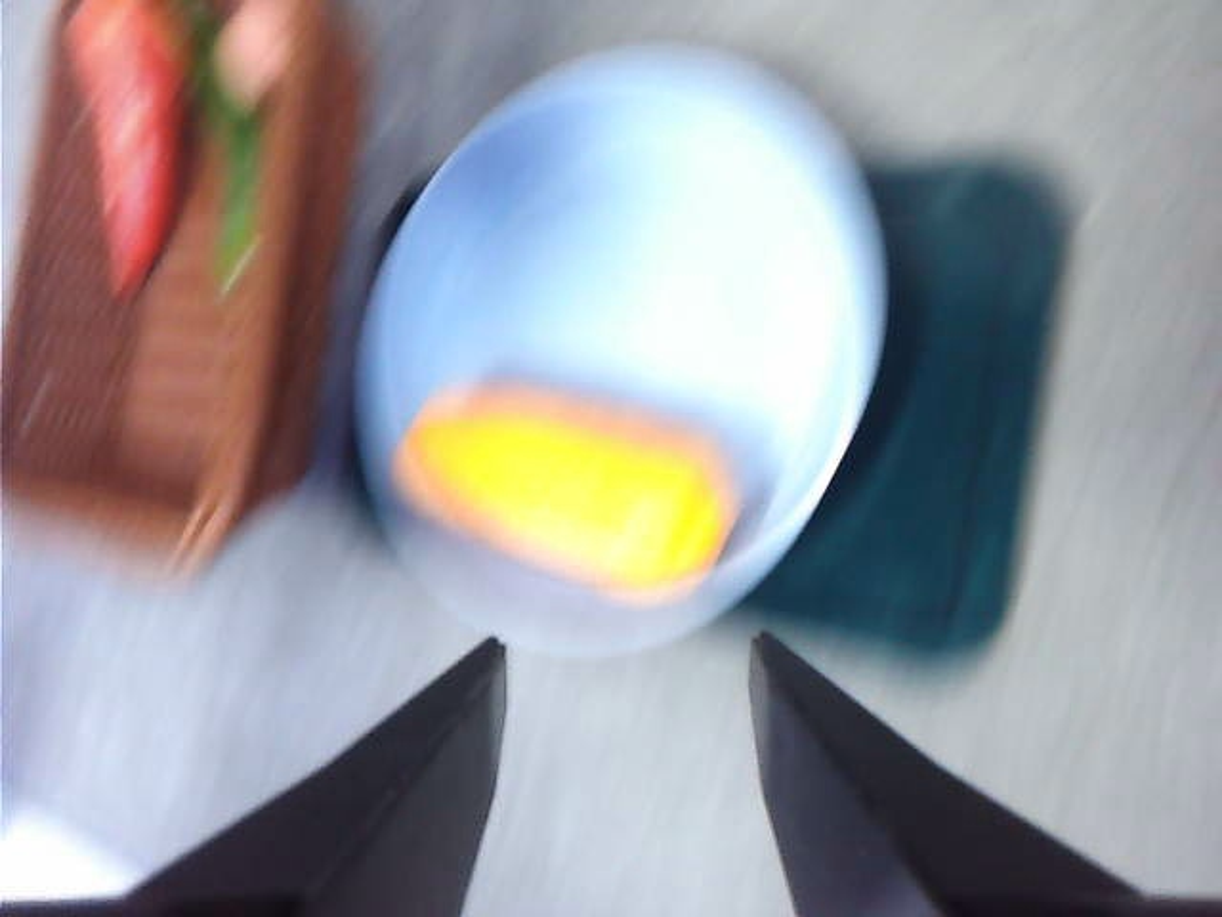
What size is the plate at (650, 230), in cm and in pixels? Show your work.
Real size: about 23.4 cm
Opposite edges: (478, 627), (755, 71)
Size in the image = sqrt((755 - 478)^2 + (627 - 71)^2) = 621 px
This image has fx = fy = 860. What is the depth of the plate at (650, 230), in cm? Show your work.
Depth = focal length * real size / size in the image = 860 * 23.4 / 621 = 32.4 cm
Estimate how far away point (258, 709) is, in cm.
40.1
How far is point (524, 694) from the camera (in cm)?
33.0
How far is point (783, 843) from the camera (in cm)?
10.5
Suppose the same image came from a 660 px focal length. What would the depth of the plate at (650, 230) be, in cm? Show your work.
Depth = focal length * real size / size in the image = 660 * 23.4 / 621 = 24.9 cm
